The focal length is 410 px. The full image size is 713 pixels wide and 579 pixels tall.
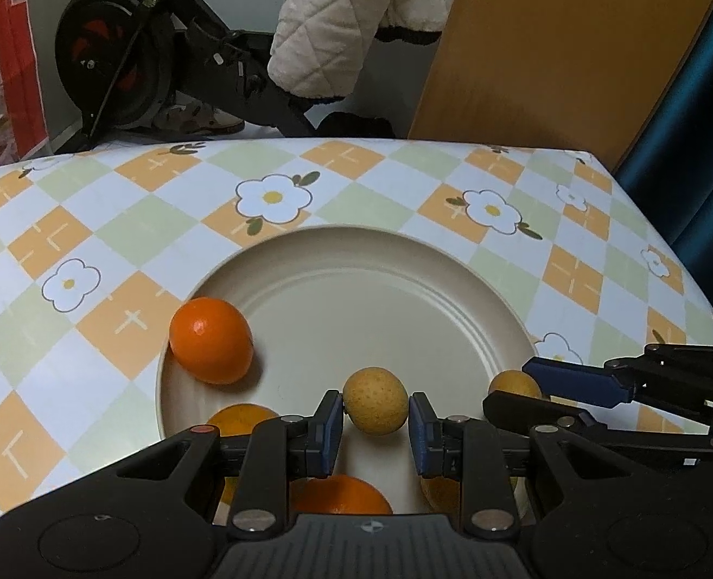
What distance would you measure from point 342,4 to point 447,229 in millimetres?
454

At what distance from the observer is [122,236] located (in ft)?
0.80

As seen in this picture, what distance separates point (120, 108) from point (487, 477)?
4.138 ft

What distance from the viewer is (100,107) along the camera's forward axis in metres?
0.94

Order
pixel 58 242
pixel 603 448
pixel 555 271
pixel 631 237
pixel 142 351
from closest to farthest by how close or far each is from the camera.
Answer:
pixel 603 448, pixel 142 351, pixel 58 242, pixel 555 271, pixel 631 237

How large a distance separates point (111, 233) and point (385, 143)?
0.25 metres

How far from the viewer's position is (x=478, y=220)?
0.32m

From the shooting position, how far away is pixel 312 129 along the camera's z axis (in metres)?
0.96

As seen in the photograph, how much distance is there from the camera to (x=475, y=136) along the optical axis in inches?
21.21

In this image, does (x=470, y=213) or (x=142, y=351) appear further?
(x=470, y=213)

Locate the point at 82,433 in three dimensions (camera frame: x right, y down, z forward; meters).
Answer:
(-0.141, 0.071, 0.162)

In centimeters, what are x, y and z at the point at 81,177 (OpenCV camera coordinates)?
(-22.9, -9.5, 27.1)

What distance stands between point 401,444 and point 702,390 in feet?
0.48

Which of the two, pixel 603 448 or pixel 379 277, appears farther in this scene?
pixel 379 277

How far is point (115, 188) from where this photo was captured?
0.27 m

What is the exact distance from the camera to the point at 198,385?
0.18 m

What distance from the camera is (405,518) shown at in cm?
6.0

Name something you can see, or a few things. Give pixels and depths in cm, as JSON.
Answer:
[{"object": "cream plate", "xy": [370, 263], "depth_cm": 24.5}, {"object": "bright orange mandarin", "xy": [211, 339], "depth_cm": 16.7}, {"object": "orange fruit", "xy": [341, 494], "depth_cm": 14.2}, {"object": "small round yellow-brown fruit", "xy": [374, 398], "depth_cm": 14.9}]
